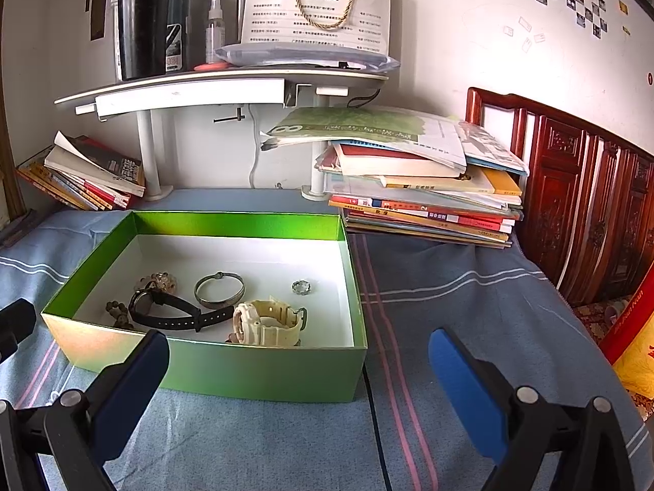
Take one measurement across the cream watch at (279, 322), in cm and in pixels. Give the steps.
Physical size ≈ 6.9 cm
Opposite edges: (232, 319), (305, 324)
Size in pixels = sqrt((305 - 232)^2 + (324 - 319)^2) = 73 px
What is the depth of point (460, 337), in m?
0.292
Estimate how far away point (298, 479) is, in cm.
17.6
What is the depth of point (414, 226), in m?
0.449
